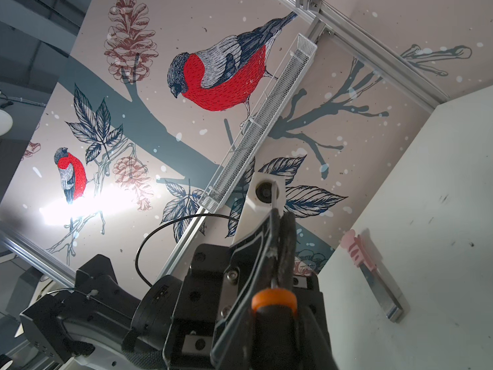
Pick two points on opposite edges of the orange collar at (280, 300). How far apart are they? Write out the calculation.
Physical size ≈ 1.8 cm
Edges: (252, 299), (297, 302)
Size in the image = sqrt((297 - 252)^2 + (302 - 299)^2) = 45 px
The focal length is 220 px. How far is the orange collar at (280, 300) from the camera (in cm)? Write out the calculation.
Distance from the camera = focal length * physical size / size in the image = 220 * 1.8 / 45 = 8.8 cm
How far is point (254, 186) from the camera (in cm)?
20.5
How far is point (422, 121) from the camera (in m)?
0.61
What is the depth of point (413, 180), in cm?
45.0
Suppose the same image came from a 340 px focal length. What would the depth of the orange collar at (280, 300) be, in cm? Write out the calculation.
Distance from the camera = focal length * physical size / size in the image = 340 * 1.8 / 45 = 13.6 cm
